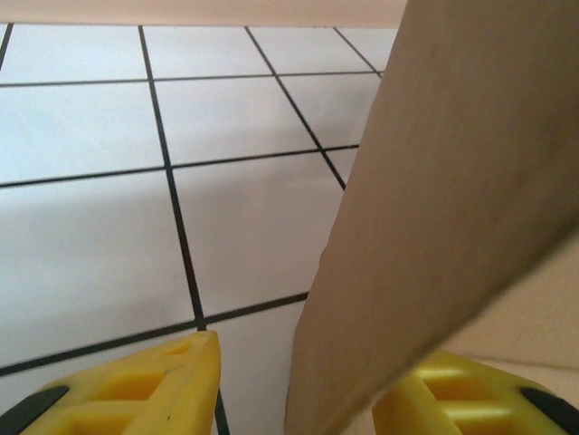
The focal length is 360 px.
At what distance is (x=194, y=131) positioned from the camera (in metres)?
0.235

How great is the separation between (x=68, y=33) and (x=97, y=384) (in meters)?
0.332

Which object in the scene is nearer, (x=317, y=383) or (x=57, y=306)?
(x=317, y=383)

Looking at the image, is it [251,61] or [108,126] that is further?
[251,61]

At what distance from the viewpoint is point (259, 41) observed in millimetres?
340

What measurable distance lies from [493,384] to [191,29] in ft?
1.202

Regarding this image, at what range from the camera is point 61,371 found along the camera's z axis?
0.431 feet

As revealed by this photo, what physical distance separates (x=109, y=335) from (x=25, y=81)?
0.681 ft

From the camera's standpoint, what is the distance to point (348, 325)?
0.271 ft

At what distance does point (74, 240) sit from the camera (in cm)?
16.8

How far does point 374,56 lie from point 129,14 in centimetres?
24.1

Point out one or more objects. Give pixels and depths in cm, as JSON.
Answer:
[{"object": "upright cardboard panel", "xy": [452, 180], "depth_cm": 5.2}]

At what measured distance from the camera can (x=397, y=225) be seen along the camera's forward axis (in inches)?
2.66

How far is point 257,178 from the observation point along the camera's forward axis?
0.214 meters

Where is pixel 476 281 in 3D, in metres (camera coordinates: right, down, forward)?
(0.023, 0.007, 0.043)

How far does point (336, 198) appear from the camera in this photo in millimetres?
213

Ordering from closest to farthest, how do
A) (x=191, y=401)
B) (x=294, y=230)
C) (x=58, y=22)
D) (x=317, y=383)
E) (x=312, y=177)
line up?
(x=191, y=401)
(x=317, y=383)
(x=294, y=230)
(x=312, y=177)
(x=58, y=22)

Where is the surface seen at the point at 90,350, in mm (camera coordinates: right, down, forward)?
(-77, 51, 137)
